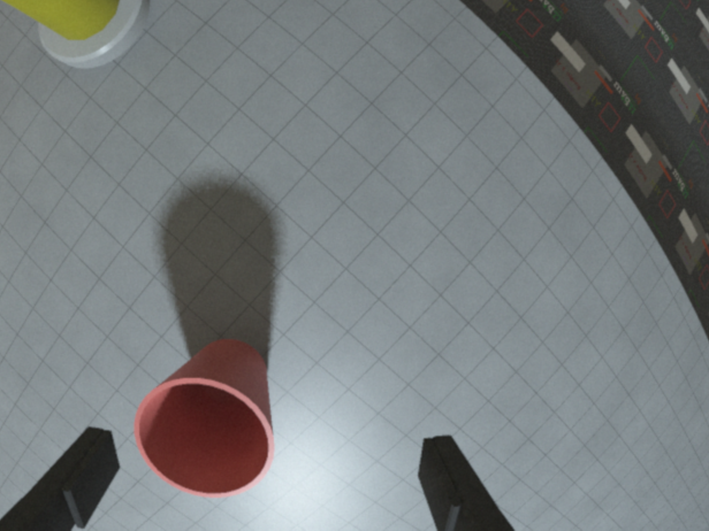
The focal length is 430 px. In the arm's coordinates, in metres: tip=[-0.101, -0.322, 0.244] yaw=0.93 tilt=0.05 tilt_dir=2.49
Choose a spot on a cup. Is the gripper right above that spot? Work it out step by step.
Cup: at (210, 422)
Where the gripper would land: (290, 289)
Error right in the picture ≈ -0.054 m
Error up in the picture ≈ -0.089 m
Picture right, in the arm's axes = (cos(yaw), sin(yaw)) = (cos(0.93), sin(0.93)) = (0.598, 0.802)
Picture up, in the arm's axes = (-sin(yaw), cos(yaw)) = (-0.802, 0.598)
Move = error right × picture right + error up × picture up = -0.054 × (0.598, 0.802) + (-0.089) × (-0.802, 0.598) = (0.039, -0.097) m
Target = tip + move = (-0.101, -0.322) + (0.039, -0.097) = (-0.062, -0.419) m
Distance to move = √(0.039² + (-0.097)²) = 0.105 m
Lined up (within 0.02 m)? 0.105 ≥ 0.02, so no
